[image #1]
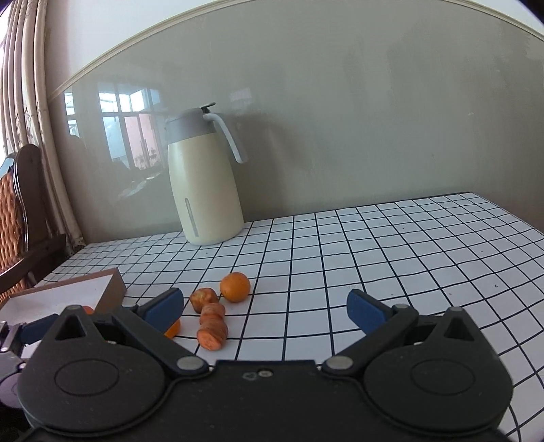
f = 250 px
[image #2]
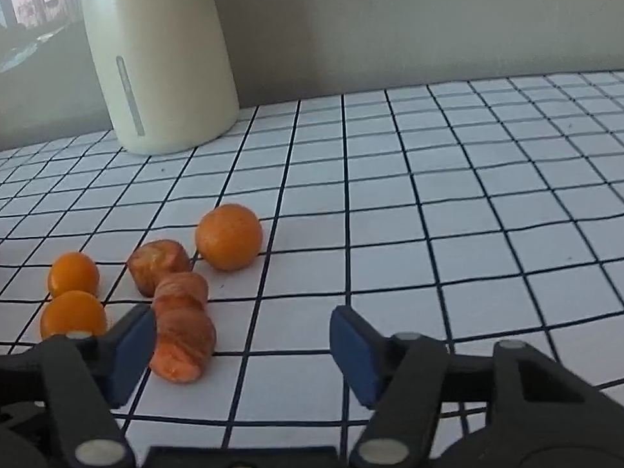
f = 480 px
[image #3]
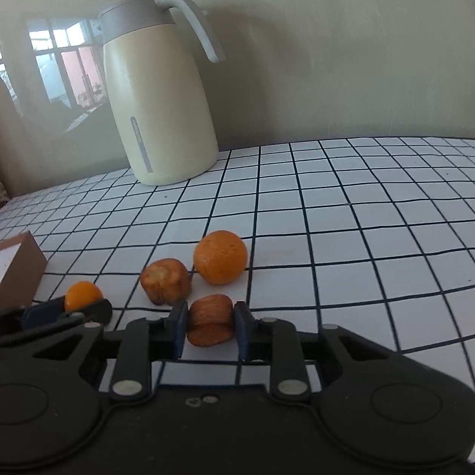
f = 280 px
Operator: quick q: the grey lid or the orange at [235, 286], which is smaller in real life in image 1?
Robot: orange
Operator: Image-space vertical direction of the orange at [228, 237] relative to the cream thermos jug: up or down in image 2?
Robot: down
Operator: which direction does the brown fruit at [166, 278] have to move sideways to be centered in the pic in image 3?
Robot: right
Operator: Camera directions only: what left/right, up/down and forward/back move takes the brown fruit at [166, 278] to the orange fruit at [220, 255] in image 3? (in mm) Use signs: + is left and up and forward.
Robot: -37, 16, -2
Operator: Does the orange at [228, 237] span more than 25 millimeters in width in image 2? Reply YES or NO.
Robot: YES
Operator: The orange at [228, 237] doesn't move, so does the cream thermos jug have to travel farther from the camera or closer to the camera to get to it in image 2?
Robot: closer
